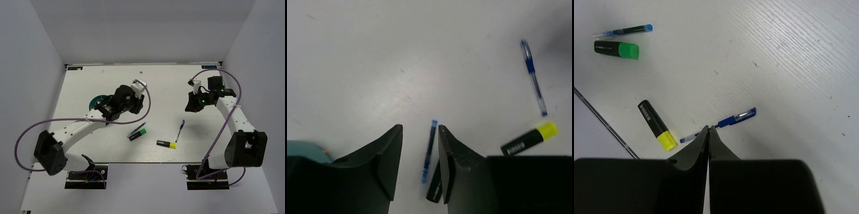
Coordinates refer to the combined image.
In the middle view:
[request] Give me the side offset to the slim blue pen at (x=429, y=150), measured from the fingertips. Use cm. Roughly is fine. Spell it out.
[reply] one centimetre right
[request] Depth of the slim blue pen at (x=429, y=150) from the viewer? Use cm. Roughly is fine. Spell it out.
[reply] thirty-one centimetres
